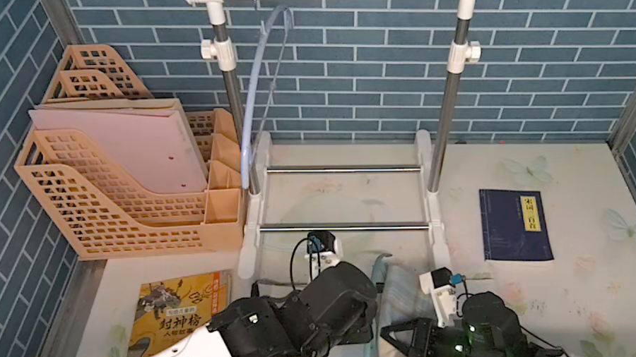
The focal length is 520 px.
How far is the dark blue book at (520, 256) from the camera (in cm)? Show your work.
Real size ≈ 14.1 cm
Endpoints: (483, 253), (556, 258)
Size in the image = sqrt((556 - 483)^2 + (258 - 253)^2) = 73 px
Depth = focal length * real size / size in the image = 520 * 14.1 / 73 = 100.4 cm
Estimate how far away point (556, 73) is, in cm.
112.5
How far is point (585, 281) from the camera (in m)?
1.027
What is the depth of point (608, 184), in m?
1.182
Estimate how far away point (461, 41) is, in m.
0.798
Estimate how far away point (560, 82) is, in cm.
114.5
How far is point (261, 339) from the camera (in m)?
0.505
